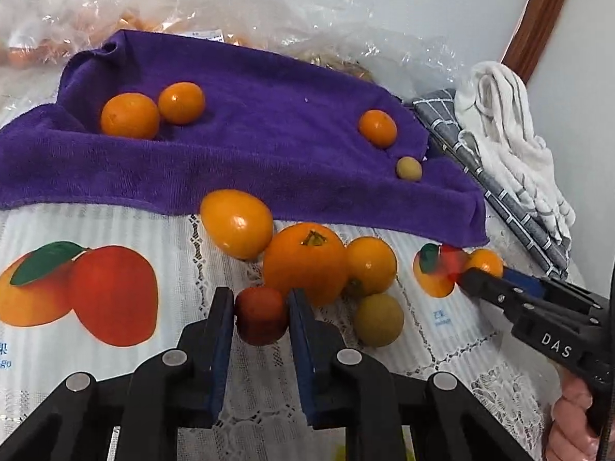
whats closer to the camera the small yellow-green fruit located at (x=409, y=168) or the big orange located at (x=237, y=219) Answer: The big orange
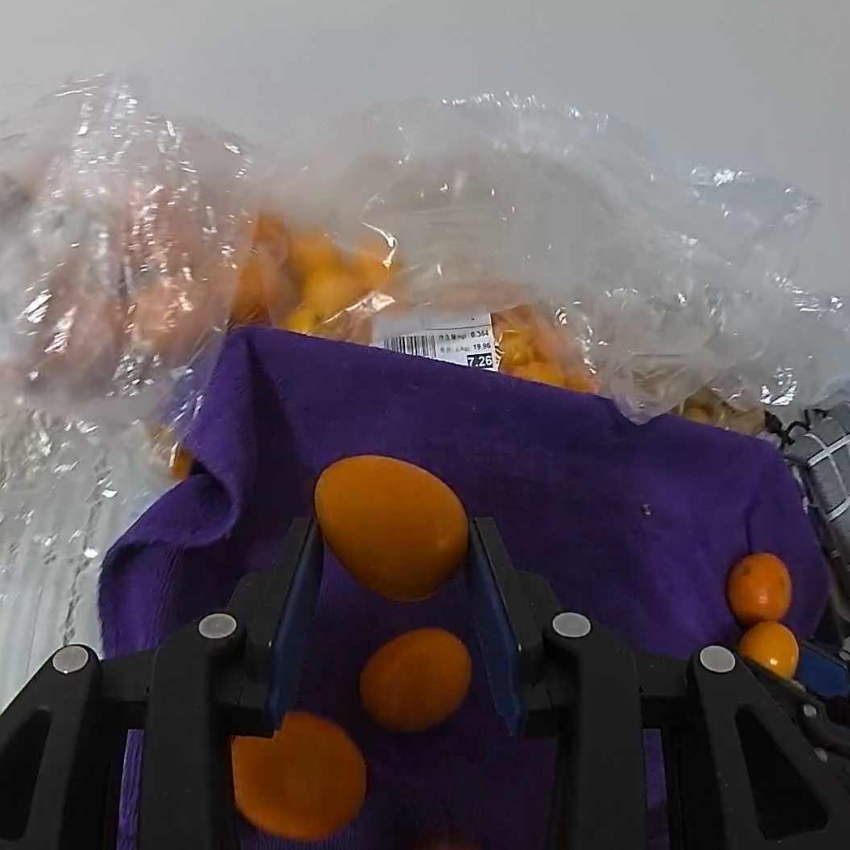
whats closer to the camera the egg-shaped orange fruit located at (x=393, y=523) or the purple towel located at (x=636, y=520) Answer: The egg-shaped orange fruit
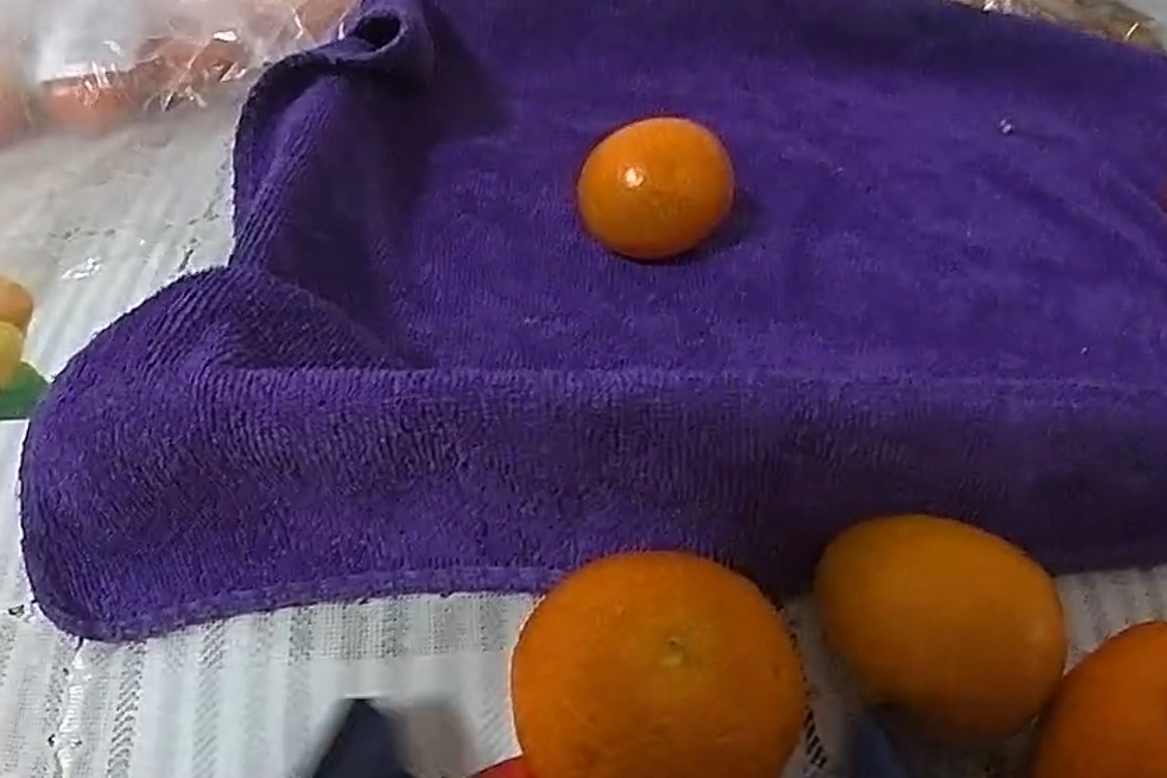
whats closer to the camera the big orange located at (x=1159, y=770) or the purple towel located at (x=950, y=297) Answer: The big orange
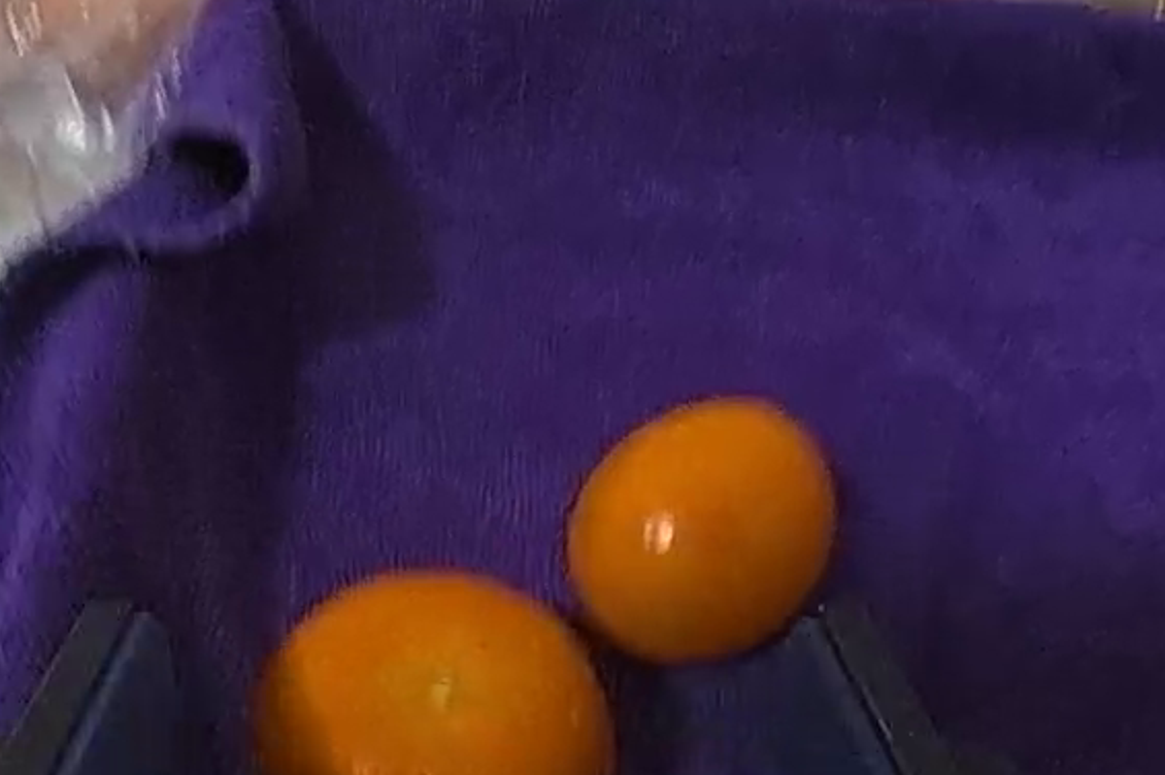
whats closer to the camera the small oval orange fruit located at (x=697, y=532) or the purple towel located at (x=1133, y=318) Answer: The small oval orange fruit
